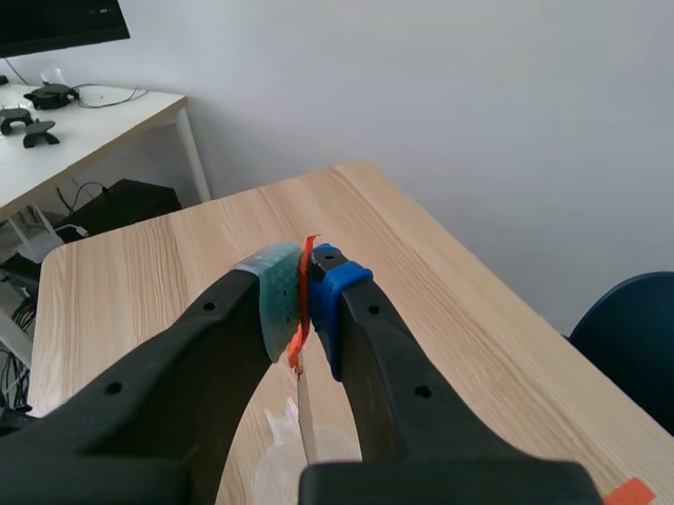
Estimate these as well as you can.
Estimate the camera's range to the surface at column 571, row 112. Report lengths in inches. In camera coordinates, the surface at column 571, row 112 has a depth of 34.4 inches.
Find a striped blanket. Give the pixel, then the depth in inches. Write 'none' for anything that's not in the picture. none
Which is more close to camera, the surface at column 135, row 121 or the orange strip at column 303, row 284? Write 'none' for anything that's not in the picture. Of the surface at column 135, row 121 and the orange strip at column 303, row 284, the shallower in depth is the orange strip at column 303, row 284.
